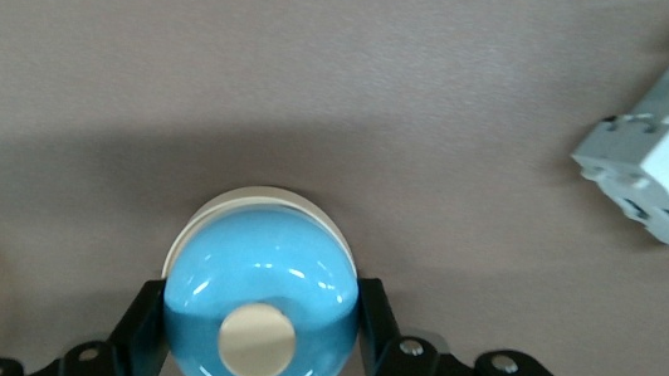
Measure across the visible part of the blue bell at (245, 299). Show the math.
Real span ≈ 5.1 cm
Opposite edges: (165, 299), (356, 299)
Span in the image = 356 − 165 = 191 px
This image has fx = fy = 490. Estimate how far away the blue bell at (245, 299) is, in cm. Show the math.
Distance from the camera = focal length × real span ÷ span in the image = 490 × 5.1 ÷ 191 = 13.1 cm
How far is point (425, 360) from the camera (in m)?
0.109
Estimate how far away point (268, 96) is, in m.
0.160
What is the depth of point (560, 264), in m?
0.158
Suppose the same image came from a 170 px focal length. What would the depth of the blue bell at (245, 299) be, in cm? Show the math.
Distance from the camera = focal length × real span ÷ span in the image = 170 × 5.1 ÷ 191 = 4.5 cm
